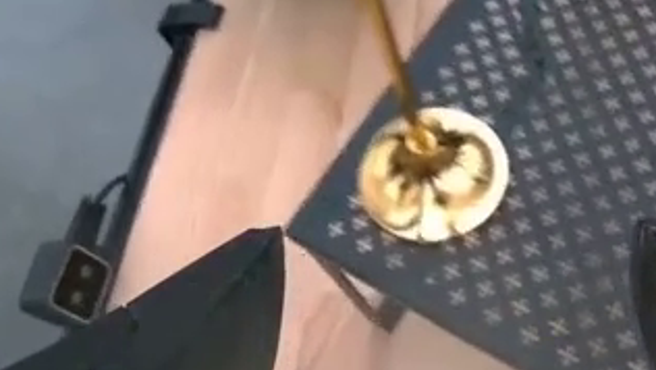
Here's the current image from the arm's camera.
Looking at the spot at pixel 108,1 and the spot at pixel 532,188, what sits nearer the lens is the spot at pixel 532,188.
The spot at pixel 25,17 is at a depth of 2.15 m.
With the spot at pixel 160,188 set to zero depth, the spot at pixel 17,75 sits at 1.48 m.
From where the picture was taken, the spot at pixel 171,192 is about 0.53 m away.
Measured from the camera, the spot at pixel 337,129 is 0.51 m away.
